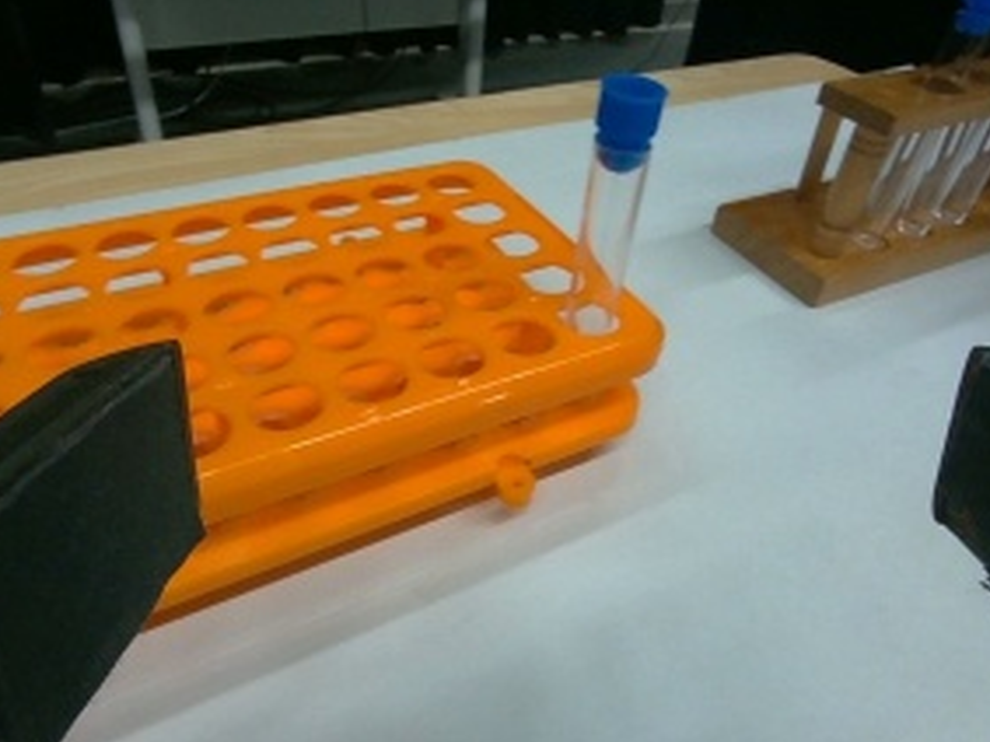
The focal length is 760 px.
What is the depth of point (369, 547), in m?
0.21
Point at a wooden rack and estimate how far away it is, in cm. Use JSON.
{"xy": [788, 229], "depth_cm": 34.2}
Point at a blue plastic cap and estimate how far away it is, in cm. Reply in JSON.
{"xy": [631, 106], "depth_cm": 17.7}
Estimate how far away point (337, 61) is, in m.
2.20
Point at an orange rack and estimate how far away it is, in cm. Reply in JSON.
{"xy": [397, 383], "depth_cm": 19.6}
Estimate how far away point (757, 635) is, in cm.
20.0
